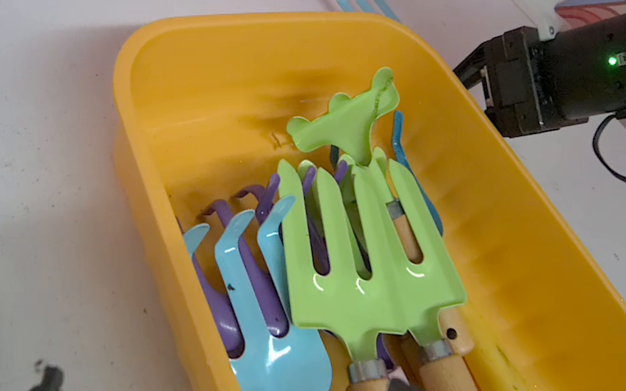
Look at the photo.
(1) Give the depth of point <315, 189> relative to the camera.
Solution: 280mm from the camera.
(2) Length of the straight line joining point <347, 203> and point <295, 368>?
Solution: 102mm or so.
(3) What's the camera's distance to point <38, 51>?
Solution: Looks like 260mm.
